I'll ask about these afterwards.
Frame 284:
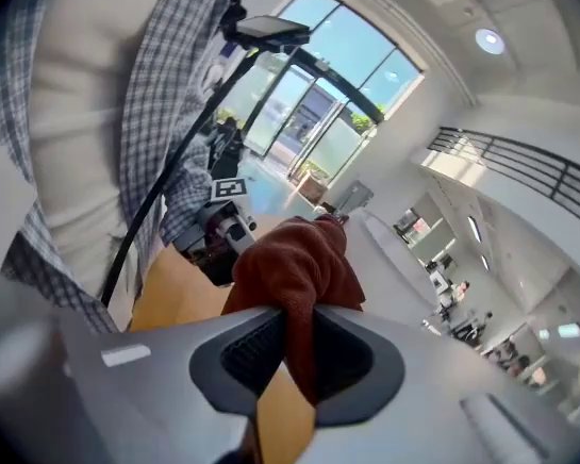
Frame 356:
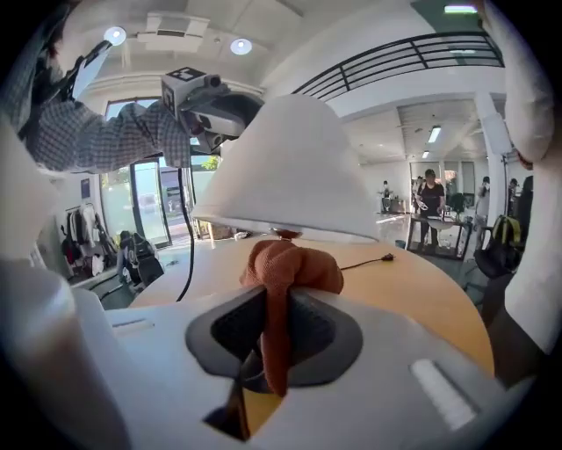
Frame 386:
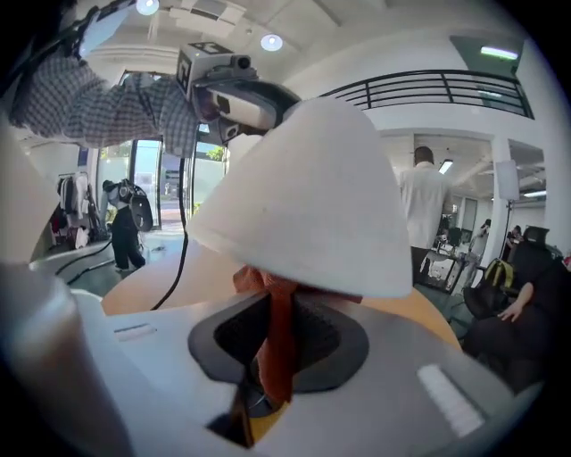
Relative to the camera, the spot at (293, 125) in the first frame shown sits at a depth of 3.28 metres.
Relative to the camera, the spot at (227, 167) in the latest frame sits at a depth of 3.42 metres.
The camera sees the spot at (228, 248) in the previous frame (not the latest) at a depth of 0.68 metres.
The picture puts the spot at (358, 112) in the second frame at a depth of 1.61 metres.
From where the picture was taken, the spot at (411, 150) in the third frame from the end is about 2.94 metres away.
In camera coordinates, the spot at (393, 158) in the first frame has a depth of 3.12 metres.
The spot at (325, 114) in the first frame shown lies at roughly 3.08 metres from the camera.
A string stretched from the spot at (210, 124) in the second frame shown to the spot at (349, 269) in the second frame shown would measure 0.50 metres.
